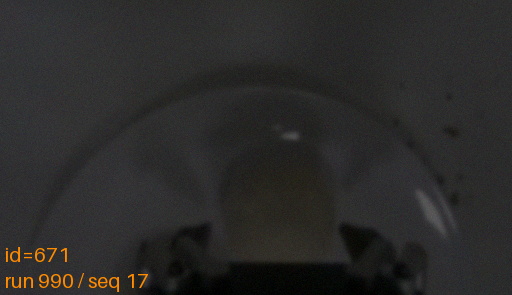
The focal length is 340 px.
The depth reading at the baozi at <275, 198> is 25 centimetres.
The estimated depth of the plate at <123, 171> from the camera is 23 centimetres.
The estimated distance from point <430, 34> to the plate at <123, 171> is 27 centimetres.
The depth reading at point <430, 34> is 28 centimetres.
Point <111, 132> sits 25 centimetres from the camera.
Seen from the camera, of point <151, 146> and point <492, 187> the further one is point <492, 187>.
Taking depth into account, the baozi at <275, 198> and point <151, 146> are 10 centimetres apart.
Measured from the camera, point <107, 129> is 25 centimetres away.
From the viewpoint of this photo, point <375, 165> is 25 centimetres away.
